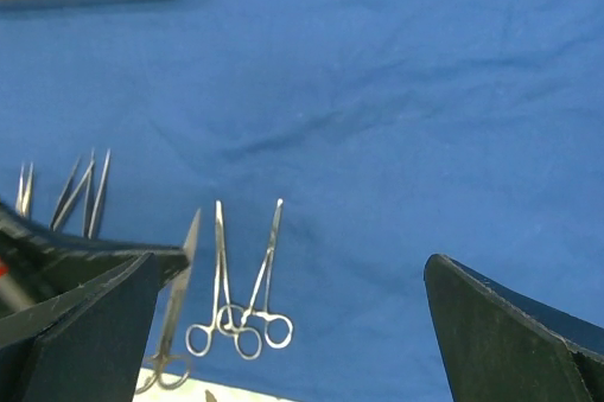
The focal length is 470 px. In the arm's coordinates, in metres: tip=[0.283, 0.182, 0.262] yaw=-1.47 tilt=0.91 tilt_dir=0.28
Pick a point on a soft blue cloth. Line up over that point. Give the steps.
Soft blue cloth: at (440, 84)
Where the gripper would land: (361, 236)
Offset right in the picture: about 0.064 m
Offset up in the picture: about 0.121 m
Picture right, in the arm's axes = (cos(yaw), sin(yaw)) = (cos(-1.47), sin(-1.47)) = (0.101, -0.995)
Picture up, in the arm's axes = (-sin(yaw), cos(yaw)) = (0.995, 0.101)
Move = offset right * picture right + offset up * picture up = 0.064 * (0.101, -0.995) + 0.121 * (0.995, 0.101) = (0.127, -0.051) m
New position = tip + move = (0.283, 0.182) + (0.127, -0.051) = (0.410, 0.131) m
Distance to move = sqrt(0.127^2 + (-0.051)^2) = 0.137 m
Lined up before the move (within 0.02 m)? 0.137 >= 0.02, so no
